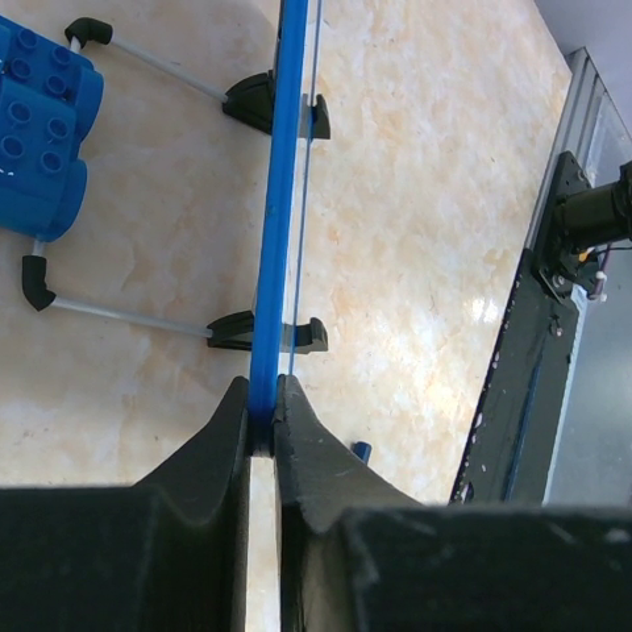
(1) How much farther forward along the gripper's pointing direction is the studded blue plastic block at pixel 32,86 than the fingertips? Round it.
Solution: 7 inches
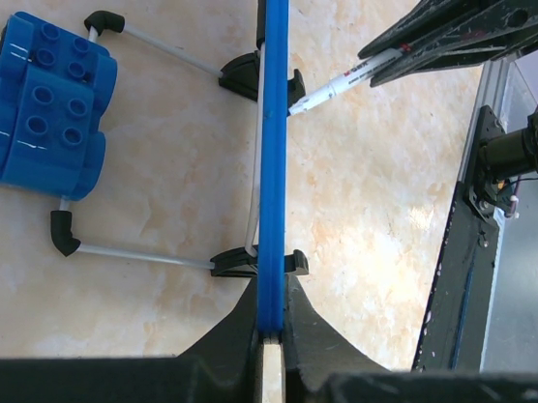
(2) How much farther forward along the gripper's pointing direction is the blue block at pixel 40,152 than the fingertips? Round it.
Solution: 3 inches
